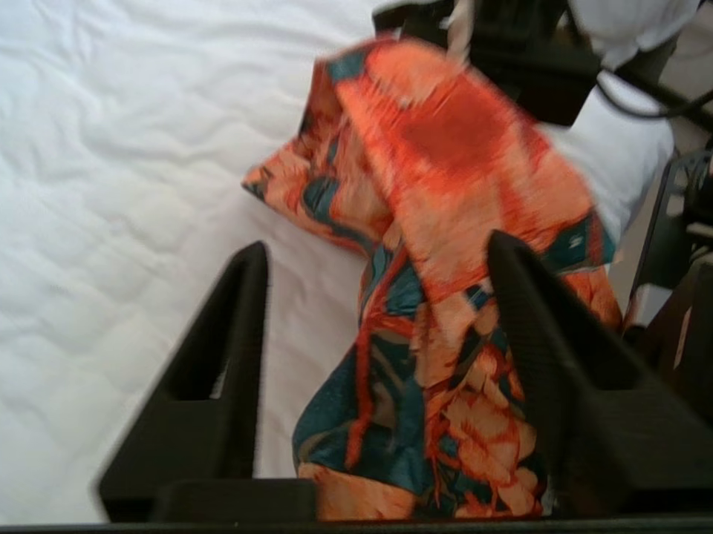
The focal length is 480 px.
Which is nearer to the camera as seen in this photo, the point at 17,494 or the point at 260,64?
the point at 17,494

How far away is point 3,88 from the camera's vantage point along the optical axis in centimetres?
54.8

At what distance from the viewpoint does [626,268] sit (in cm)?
55.3

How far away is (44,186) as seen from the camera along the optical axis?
510 mm

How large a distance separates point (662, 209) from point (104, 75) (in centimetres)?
68.7

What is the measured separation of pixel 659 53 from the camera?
4.095ft

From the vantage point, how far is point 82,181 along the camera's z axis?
0.517 meters

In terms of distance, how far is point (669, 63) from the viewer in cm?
154.6

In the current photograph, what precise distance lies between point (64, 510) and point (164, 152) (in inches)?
14.60

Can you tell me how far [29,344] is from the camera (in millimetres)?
445

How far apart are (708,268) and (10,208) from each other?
0.619 meters

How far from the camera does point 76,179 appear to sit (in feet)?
1.700

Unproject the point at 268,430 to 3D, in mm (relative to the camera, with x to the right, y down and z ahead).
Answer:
(-80, 148, 428)

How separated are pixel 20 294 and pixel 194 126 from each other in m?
0.261

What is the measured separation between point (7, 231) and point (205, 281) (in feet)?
0.712

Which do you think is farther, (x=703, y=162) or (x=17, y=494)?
(x=703, y=162)

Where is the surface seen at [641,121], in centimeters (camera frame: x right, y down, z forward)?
(36.4, -18.7, 63.0)

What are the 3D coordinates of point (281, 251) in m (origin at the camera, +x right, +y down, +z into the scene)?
(-0.079, -0.016, 0.505)

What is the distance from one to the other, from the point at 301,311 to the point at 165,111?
29.8 cm

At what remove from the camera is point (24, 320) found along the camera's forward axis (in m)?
0.453
